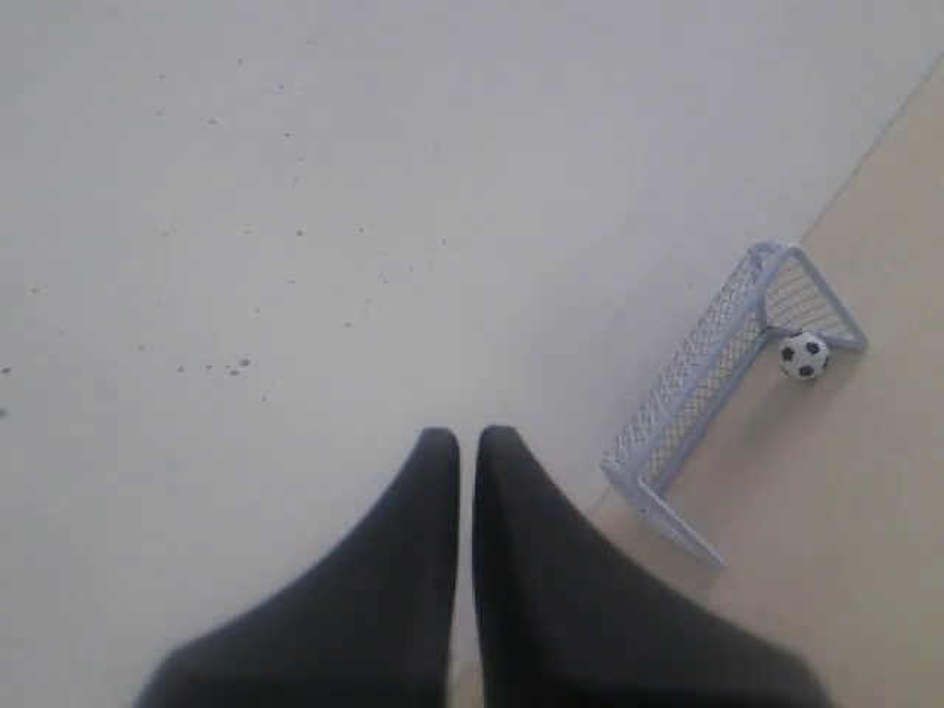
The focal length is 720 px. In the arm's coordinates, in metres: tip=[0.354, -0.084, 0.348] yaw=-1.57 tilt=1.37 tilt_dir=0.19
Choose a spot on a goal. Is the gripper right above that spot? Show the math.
Goal: at (654, 443)
Going straight down, the gripper lands: below the image
Error right in the image ≈ -0.078 m
Error up in the image ≈ 0.251 m
Image right, in the arm's axes = (cos(yaw), sin(yaw)) = (cos(-1.57), sin(-1.57)) = (0.001, -1.000)
Image up, in the arm's axes = (-sin(yaw), cos(yaw)) = (1.000, 0.001)
Move = error right × image right + error up × image up = -0.078 × (0.001, -1.000) + 0.251 × (1.000, 0.001) = (0.251, 0.078) m
Target = tip + move = (0.354, -0.084) + (0.251, 0.078) = (0.605, -0.006) m
Distance to move = √(0.251² + 0.078²) = 0.263 m
Lined up (within 0.02 m)? 0.263 ≥ 0.02, so no
